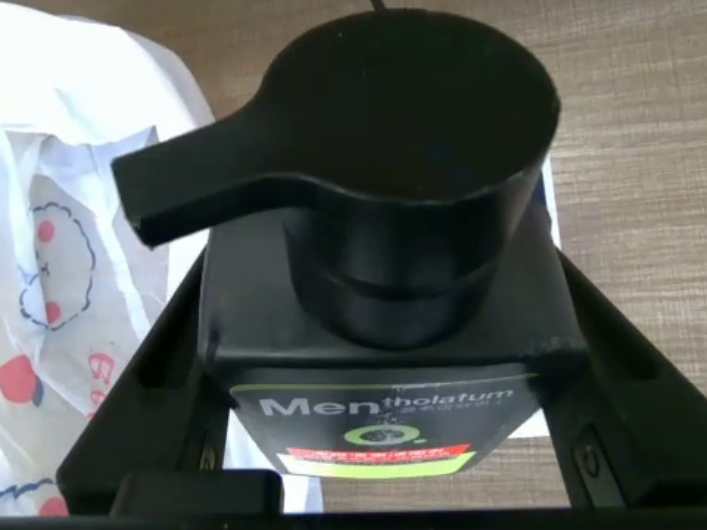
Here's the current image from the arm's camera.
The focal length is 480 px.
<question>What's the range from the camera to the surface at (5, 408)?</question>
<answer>24.3 centimeters</answer>
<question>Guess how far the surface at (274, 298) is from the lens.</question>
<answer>7.5 centimeters</answer>
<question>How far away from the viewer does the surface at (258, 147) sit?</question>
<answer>5.1 centimeters</answer>
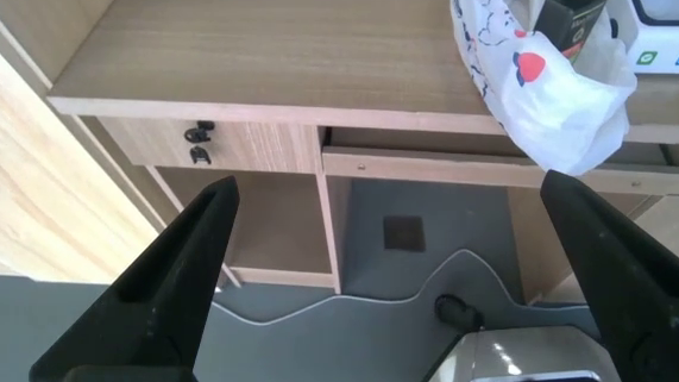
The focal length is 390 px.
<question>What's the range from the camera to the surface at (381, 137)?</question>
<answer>53.8 centimeters</answer>
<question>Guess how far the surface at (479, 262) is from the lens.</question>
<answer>107.2 centimeters</answer>
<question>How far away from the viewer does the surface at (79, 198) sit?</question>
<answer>66.9 centimeters</answer>
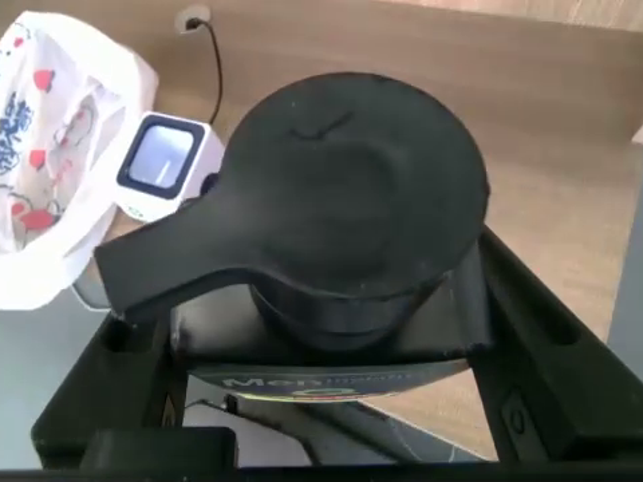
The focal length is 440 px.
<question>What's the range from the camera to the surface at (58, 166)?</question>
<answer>55.1 centimeters</answer>
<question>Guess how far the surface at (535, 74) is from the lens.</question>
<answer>51.1 centimeters</answer>
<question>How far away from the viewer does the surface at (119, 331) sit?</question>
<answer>8.6 centimeters</answer>
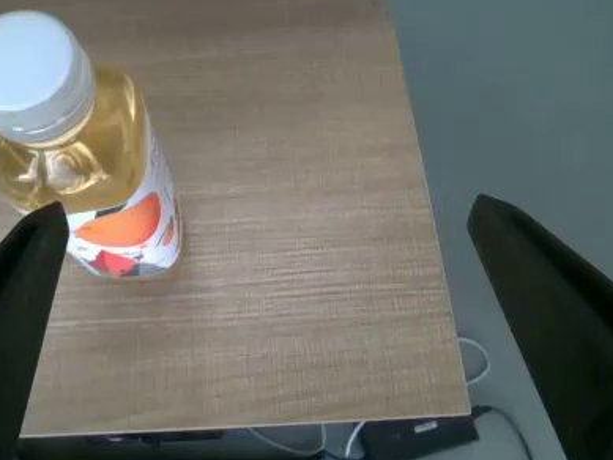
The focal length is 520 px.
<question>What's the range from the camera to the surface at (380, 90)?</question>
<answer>38.2 centimeters</answer>
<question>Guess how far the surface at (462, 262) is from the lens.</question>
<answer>113.3 centimeters</answer>
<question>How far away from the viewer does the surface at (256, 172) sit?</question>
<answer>34.6 centimeters</answer>
